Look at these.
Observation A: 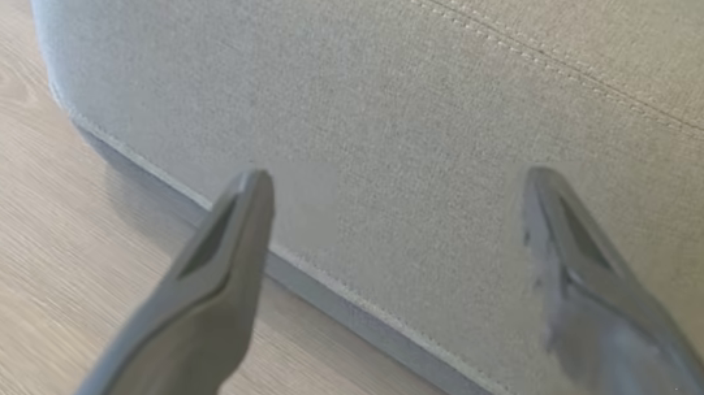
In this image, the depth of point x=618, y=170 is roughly 30 centimetres.
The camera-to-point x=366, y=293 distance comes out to 44 centimetres.
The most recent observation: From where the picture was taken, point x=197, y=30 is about 40 centimetres away.
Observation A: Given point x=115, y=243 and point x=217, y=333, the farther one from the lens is point x=115, y=243.
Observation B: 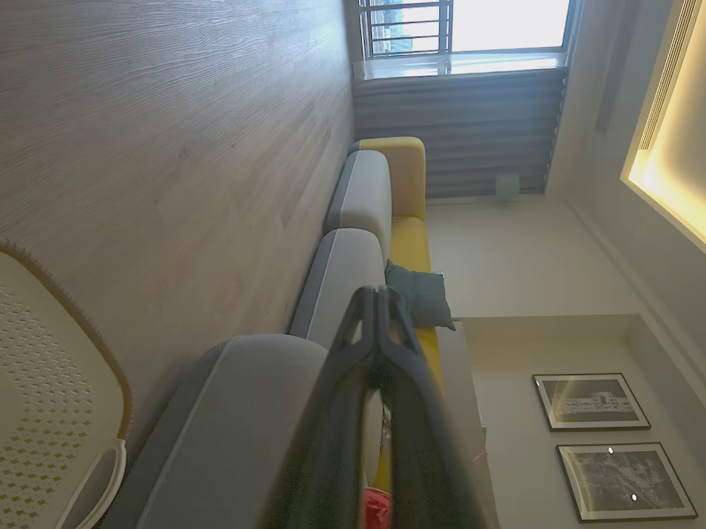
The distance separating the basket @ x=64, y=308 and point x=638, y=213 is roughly 328 centimetres.
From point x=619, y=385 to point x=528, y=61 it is 282 centimetres.
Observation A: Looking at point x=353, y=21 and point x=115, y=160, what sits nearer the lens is point x=353, y=21.
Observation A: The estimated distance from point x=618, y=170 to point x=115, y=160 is 42 centimetres.
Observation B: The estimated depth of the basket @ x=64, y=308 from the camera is 39 centimetres.
